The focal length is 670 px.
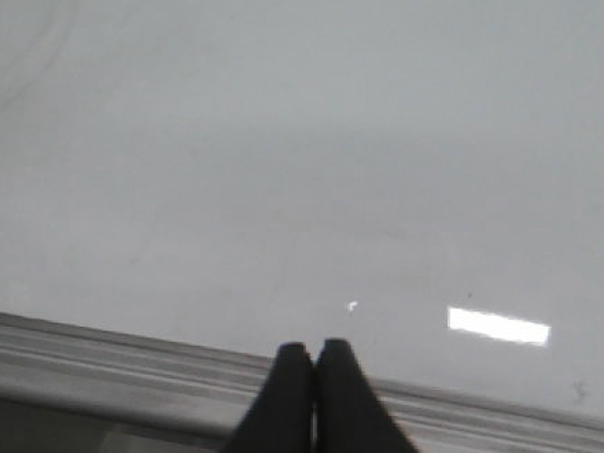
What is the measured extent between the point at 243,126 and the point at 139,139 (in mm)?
27

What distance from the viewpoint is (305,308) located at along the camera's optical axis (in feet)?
0.54

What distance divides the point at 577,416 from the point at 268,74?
0.11 meters

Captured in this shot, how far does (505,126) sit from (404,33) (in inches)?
1.33

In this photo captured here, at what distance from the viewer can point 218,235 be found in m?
0.17

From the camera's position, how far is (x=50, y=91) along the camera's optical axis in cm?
17.4

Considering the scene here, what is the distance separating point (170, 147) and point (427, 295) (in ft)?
0.24

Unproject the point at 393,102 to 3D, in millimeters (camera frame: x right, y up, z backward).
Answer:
(23, 31, -165)

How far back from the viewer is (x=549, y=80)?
161 mm

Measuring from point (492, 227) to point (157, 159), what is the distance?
0.277 feet

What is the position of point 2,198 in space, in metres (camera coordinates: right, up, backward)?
(-0.076, 0.007, -0.173)

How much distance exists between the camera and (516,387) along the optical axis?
157mm

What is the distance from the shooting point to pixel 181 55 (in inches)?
6.71

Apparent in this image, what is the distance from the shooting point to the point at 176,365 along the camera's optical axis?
160mm

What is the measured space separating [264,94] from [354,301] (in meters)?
0.06

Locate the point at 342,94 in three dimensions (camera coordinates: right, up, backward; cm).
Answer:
(1.0, 3.3, -16.6)

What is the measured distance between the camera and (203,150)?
0.553 ft

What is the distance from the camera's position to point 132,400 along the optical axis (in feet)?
0.52
